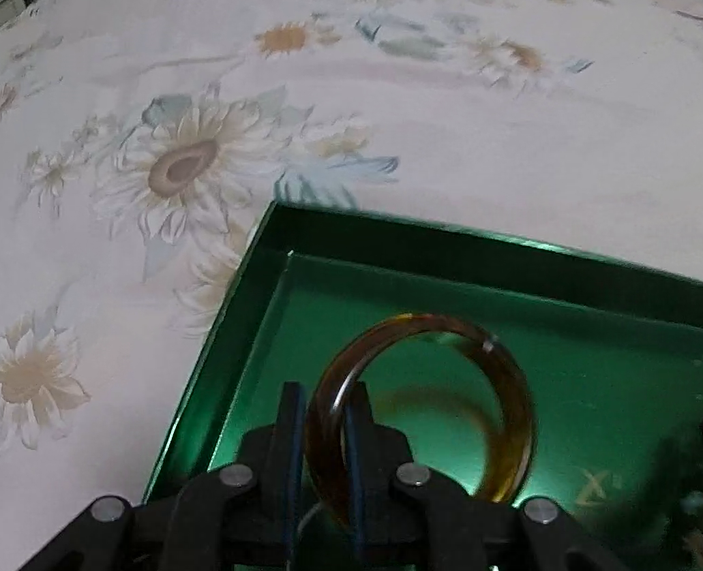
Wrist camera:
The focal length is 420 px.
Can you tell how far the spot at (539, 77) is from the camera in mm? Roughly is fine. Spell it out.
two hundred eighty-eight millimetres
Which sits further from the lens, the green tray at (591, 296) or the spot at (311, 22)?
the spot at (311, 22)
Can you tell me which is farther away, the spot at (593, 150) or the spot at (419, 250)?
the spot at (593, 150)
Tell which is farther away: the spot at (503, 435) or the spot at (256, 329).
the spot at (256, 329)
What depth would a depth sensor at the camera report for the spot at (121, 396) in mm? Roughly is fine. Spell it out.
one hundred fifty-one millimetres
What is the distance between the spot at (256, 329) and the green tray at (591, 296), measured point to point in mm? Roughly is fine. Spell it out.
one hundred forty-seven millimetres
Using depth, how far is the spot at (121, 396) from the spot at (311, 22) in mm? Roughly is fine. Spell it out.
three hundred sixty-nine millimetres
